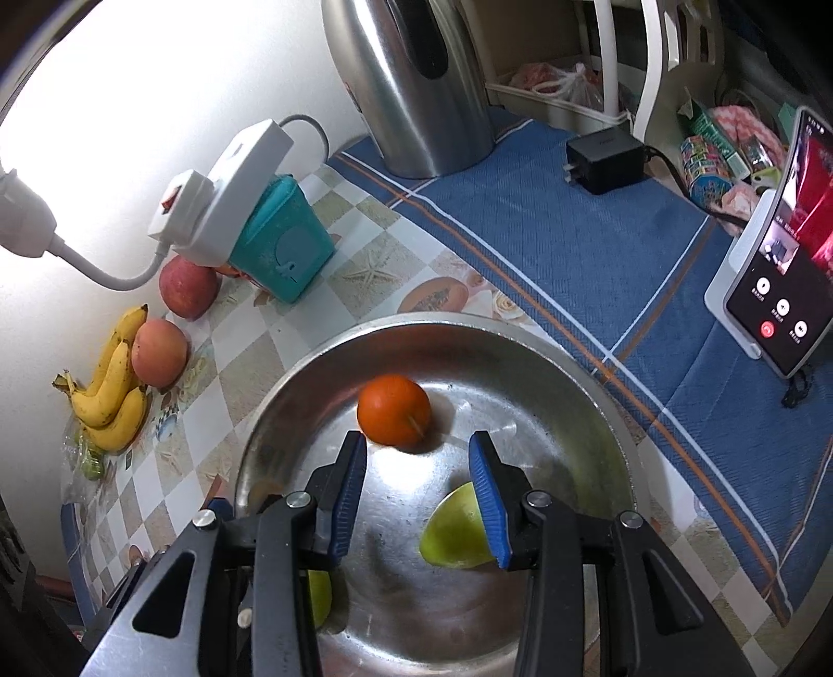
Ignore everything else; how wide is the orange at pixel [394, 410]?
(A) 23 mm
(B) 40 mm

(B)

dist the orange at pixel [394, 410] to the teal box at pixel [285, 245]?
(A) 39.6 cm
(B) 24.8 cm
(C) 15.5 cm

(C)

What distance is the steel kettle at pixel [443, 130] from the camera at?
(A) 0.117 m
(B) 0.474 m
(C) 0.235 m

(C)

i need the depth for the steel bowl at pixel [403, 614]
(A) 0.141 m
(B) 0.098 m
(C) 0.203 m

(A)

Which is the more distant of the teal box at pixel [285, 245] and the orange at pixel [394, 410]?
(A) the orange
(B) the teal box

(B)

